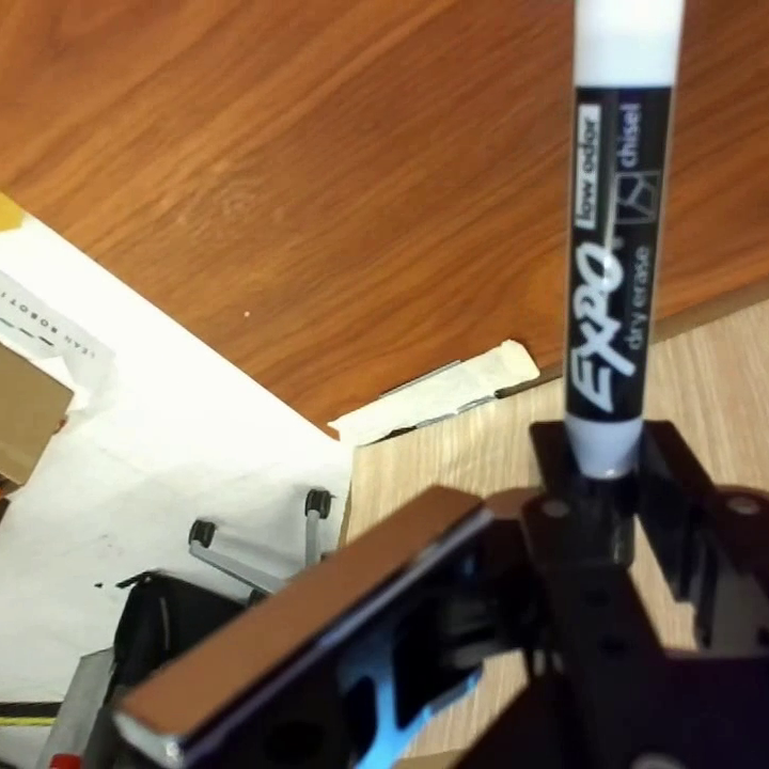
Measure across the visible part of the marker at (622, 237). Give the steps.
Actual size: about 1.5 cm
Opposite edges: (571, 235), (660, 240)
Apparent size = sqrt((660 - 571)^2 + (240 - 235)^2) = 89 px
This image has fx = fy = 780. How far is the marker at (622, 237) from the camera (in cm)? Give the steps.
Distance = focal length * actual size / apparent size = 780 * 1.5 / 89 = 13.1 cm
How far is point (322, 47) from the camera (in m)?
0.252
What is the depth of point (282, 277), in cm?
32.9
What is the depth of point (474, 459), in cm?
35.3
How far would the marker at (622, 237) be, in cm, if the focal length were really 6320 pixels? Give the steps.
Distance = focal length * actual size / apparent size = 6320 * 1.5 / 89 = 106.5 cm
